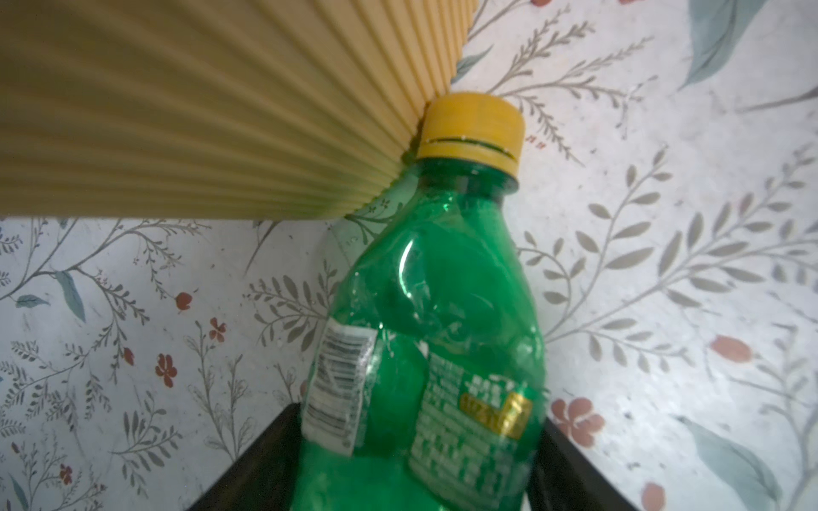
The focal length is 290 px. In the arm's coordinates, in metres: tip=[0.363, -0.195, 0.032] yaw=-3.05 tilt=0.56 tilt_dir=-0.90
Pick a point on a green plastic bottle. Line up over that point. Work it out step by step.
Green plastic bottle: at (424, 407)
Going straight down, the gripper lands at: (407, 421)
Offset right in the image: about 0.012 m
Offset up in the image: about 0.016 m
Image right, in the arm's axes = (cos(yaw), sin(yaw)) = (cos(-3.05), sin(-3.05)) = (-0.996, -0.091)
Image up, in the arm's axes = (-sin(yaw), cos(yaw)) = (0.091, -0.996)
Move = offset right * image right + offset up * image up = 0.012 * (-0.996, -0.091) + 0.016 * (0.091, -0.996) = (-0.010, -0.017) m
Target = tip + move = (0.363, -0.195) + (-0.010, -0.017) = (0.353, -0.212) m
Distance to move = sqrt((-0.010)^2 + (-0.017)^2) = 0.01972 m
Lined up already (within 0.02 m)? 0.01972 < 0.02, so yes
